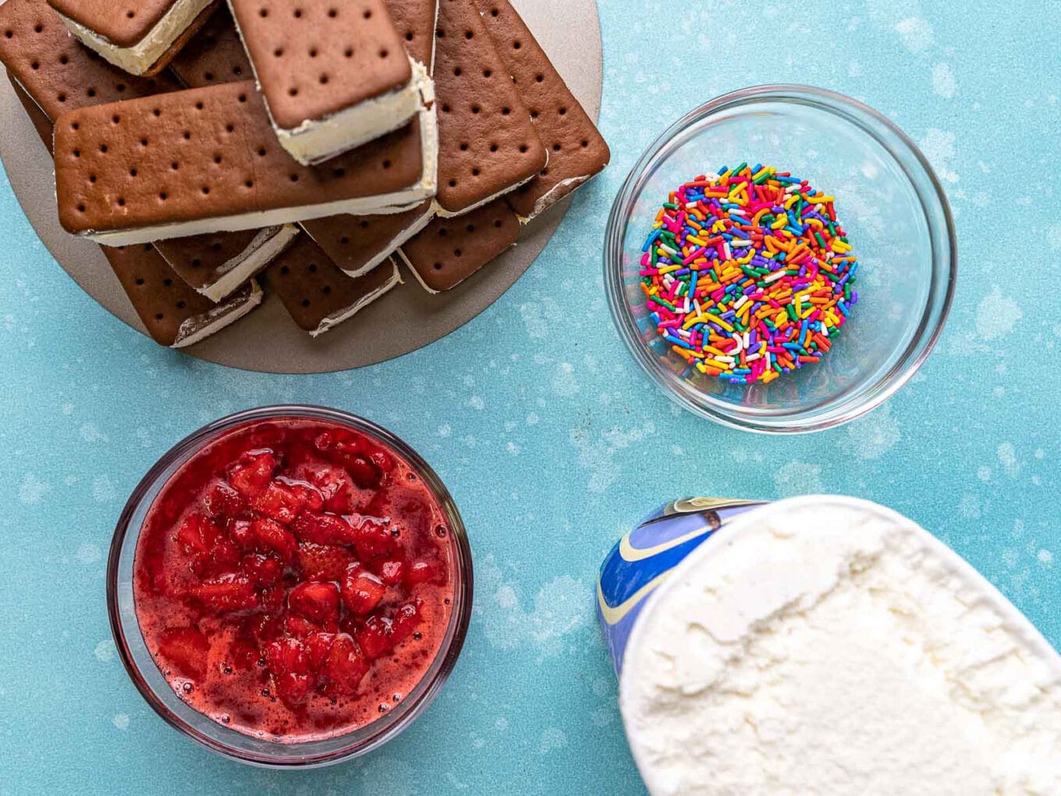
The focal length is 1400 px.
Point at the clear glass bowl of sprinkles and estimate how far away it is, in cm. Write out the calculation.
Position in the image: (871, 225)
Endpoints: (737, 91), (865, 410)
Apparent size = √((865 − 737)² + (410 − 91)²) = 344 px
True size ≈ 12.2 cm
Depth = focal length × true size / apparent size = 1400 × 12.2 / 344 = 49.7 cm
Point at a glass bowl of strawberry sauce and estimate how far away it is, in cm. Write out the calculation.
Position in the image: (289, 585)
Endpoints: (114, 630), (467, 540)
Apparent size = √((467 − 114)² + (630 − 540)²) = 364 px
True size ≈ 11.9 cm
Depth = focal length × true size / apparent size = 1400 × 11.9 / 364 = 45.8 cm
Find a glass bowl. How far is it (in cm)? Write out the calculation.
Position in the image: (206, 724)
Endpoints: (108, 565), (457, 654)
Apparent size = √((457 − 108)² + (654 − 565)²) = 360 px
True size ≈ 11.8 cm
Depth = focal length × true size / apparent size = 1400 × 11.8 / 360 = 45.9 cm
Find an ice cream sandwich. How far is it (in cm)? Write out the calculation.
Position in the image: (218, 168)
Endpoints: (55, 168), (434, 171)
Apparent size = √((434 − 55)² + (171 − 168)²) = 379 px
True size ≈ 11.6 cm
Depth = focal length × true size / apparent size = 1400 × 11.6 / 379 = 42.8 cm
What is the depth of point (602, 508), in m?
0.50
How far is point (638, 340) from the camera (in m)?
0.48
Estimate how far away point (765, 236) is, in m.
0.48
